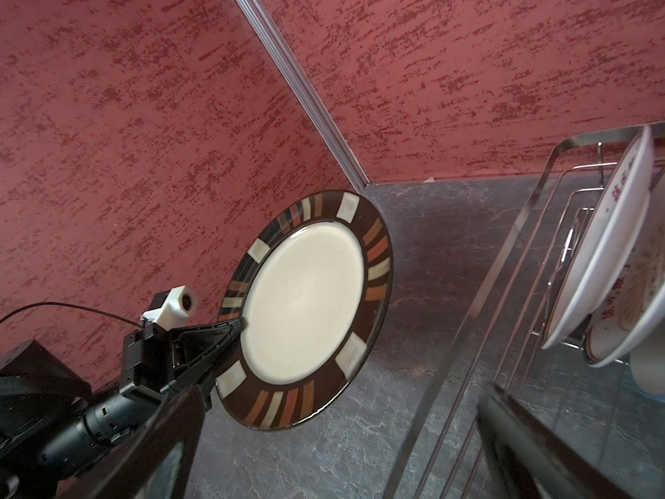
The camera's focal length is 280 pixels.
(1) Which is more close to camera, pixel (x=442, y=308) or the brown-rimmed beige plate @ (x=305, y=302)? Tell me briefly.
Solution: It looks like the brown-rimmed beige plate @ (x=305, y=302) is nearer.
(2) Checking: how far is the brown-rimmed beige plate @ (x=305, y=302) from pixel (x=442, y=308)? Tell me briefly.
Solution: Around 8.5 inches.
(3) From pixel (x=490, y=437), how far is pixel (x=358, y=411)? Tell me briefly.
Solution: My estimate is 12.4 inches.
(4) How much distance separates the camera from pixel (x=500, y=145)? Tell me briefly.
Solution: Looks like 18.8 inches.
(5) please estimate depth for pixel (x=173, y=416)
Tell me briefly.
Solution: 3.2 inches.
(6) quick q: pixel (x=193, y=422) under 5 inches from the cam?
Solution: Yes.
